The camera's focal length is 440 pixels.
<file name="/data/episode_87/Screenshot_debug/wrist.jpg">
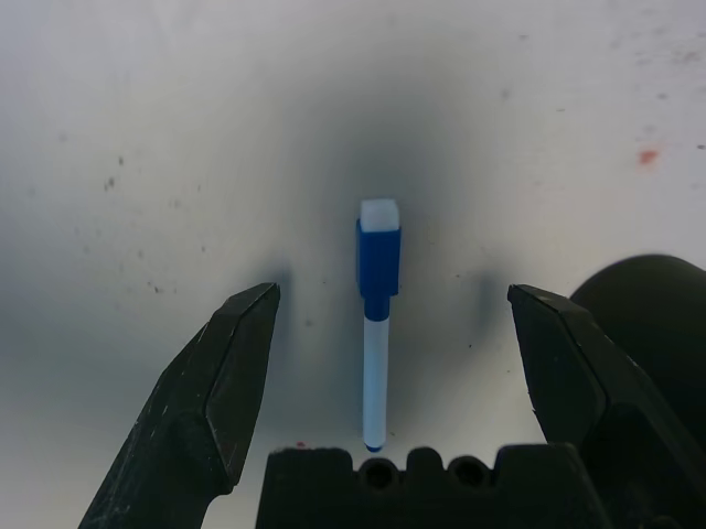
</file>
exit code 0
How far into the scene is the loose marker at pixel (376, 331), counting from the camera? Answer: 144 millimeters
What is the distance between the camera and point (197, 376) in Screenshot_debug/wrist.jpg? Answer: 80 millimeters
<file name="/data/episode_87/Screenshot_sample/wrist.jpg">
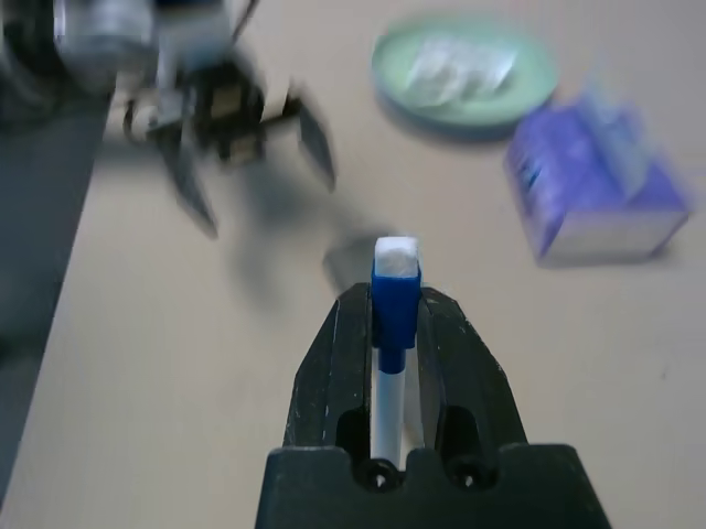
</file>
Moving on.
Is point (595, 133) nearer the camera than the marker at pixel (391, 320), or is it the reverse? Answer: the marker at pixel (391, 320)
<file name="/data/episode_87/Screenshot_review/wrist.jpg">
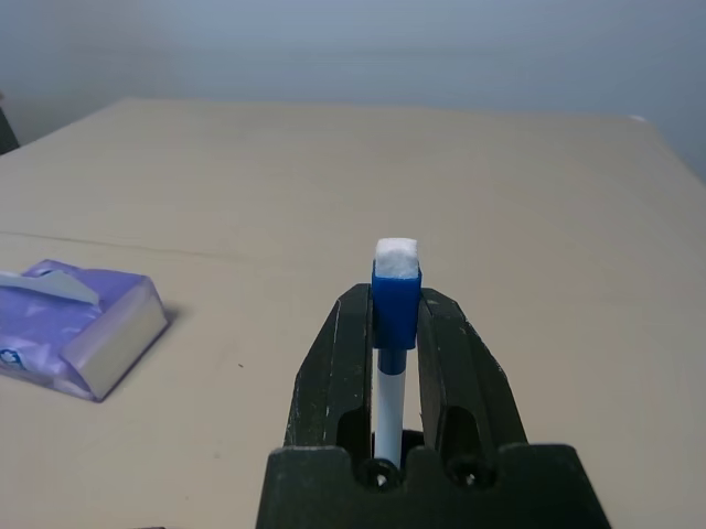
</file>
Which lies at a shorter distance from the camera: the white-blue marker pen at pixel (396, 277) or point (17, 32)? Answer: the white-blue marker pen at pixel (396, 277)
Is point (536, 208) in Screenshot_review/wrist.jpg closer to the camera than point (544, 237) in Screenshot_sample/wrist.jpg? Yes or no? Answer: no
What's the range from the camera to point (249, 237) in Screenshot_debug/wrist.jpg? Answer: 129 millimeters
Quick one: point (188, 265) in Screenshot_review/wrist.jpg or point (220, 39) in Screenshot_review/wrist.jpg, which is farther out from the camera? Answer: point (220, 39) in Screenshot_review/wrist.jpg
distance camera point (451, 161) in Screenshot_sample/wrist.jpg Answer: 416 millimeters
